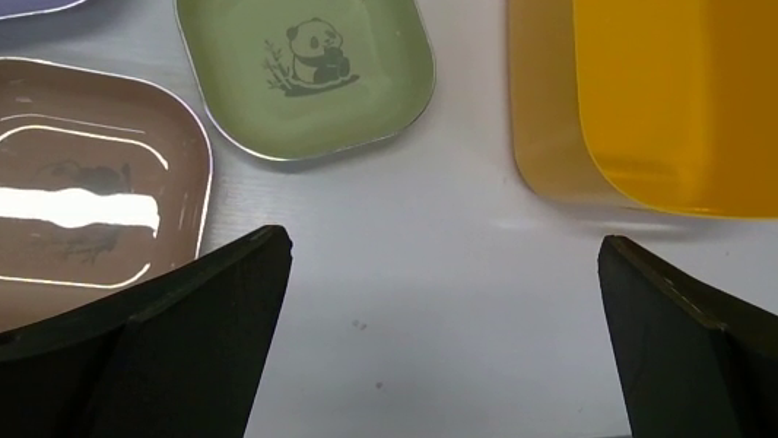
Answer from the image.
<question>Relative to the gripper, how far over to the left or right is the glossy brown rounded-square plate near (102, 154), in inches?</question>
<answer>Estimate: 7.9 in to the left.</answer>
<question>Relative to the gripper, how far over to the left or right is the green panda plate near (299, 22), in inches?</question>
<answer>Estimate: 4.1 in to the left.</answer>
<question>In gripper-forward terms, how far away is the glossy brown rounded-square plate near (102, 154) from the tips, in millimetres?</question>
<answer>132 mm or so.</answer>
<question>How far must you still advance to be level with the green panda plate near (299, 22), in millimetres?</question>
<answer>Around 235 mm to go.</answer>
